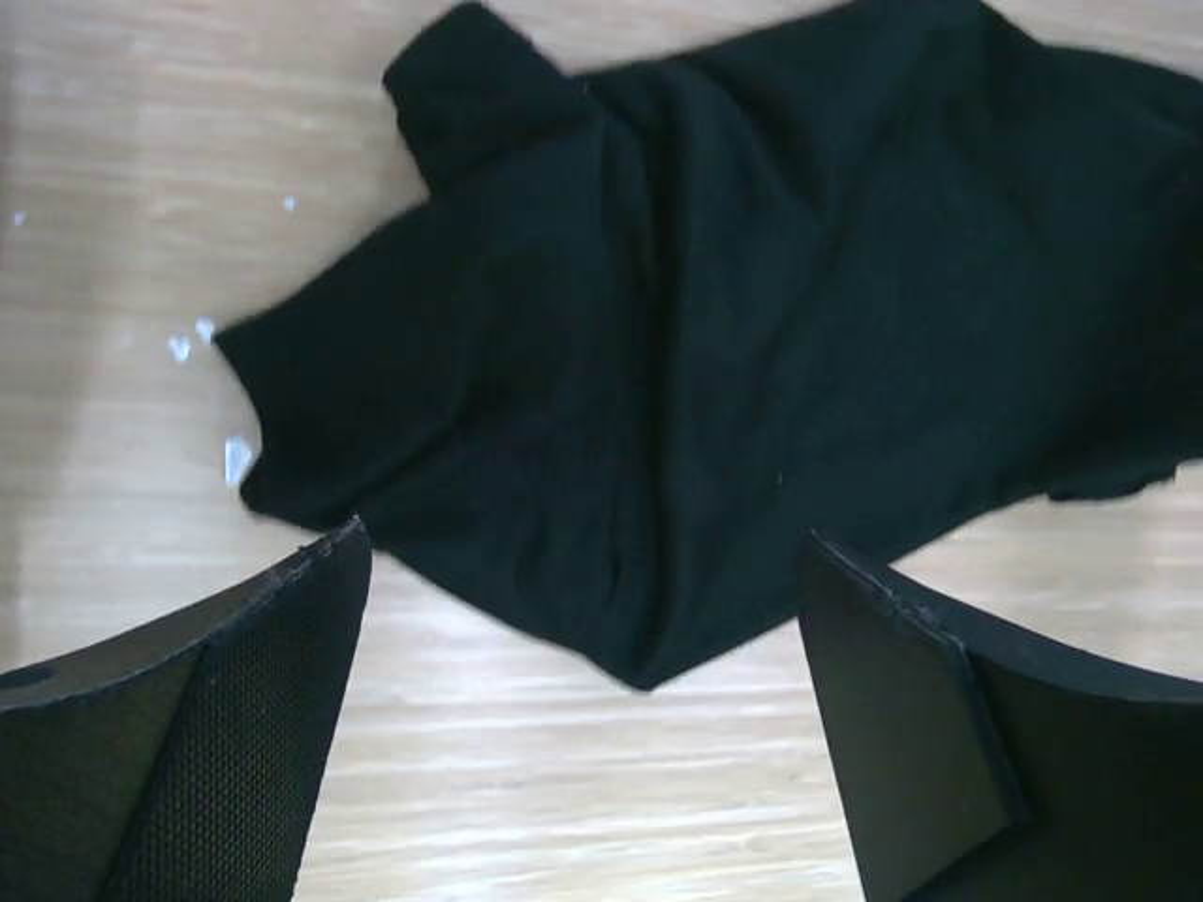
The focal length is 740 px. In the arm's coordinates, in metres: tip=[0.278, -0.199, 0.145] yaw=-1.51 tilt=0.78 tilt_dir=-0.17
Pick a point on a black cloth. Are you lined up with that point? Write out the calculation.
Black cloth: pixel (850, 271)
Where the gripper would land if it went straight down: (512, 464)
Gap right in the picture ≈ 0.134 m
Gap up in the picture ≈ 0.073 m
Picture right, in the arm's axes = (cos(yaw), sin(yaw)) = (cos(-1.51), sin(-1.51)) = (0.061, -0.998)
Picture up, in the arm's axes = (-sin(yaw), cos(yaw)) = (0.998, 0.061)
Move = gap right · picture right + gap up · picture up = 0.134 · (0.061, -0.998) + 0.073 · (0.998, 0.061) = (0.081, -0.129) m
New position = tip + move = (0.278, -0.199) + (0.081, -0.129) = (0.359, -0.328) m
Distance to move = √(0.081² + (-0.129)²) = 0.152 m
Lined up (within 0.02 m)? 0.152 ≥ 0.02, so no
